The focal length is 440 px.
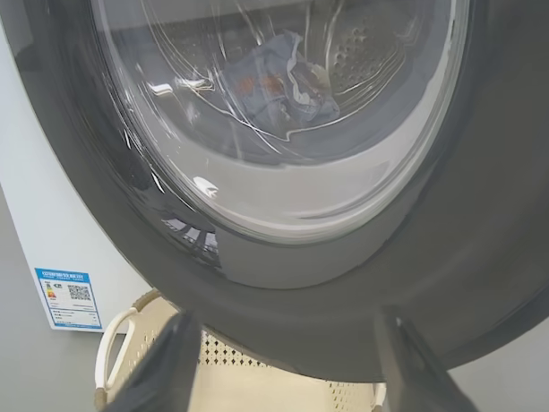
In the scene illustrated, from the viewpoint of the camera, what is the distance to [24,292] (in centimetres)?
65.2

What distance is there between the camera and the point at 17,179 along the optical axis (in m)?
0.46

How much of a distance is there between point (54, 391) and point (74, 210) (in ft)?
0.76

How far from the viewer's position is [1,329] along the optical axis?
59.8cm

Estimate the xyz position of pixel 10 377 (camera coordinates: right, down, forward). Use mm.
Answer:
(-328, 213, 540)

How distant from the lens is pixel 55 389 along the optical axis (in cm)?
53.2

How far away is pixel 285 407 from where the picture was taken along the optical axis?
1.767 ft

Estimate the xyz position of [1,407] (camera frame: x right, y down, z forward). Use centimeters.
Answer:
(-31.9, 23.5, 50.5)

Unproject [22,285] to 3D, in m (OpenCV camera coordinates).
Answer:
(-0.374, 0.119, 0.662)

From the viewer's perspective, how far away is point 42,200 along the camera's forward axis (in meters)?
0.47

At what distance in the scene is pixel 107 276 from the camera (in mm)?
531

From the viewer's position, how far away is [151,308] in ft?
1.66

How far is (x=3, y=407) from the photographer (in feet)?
1.66
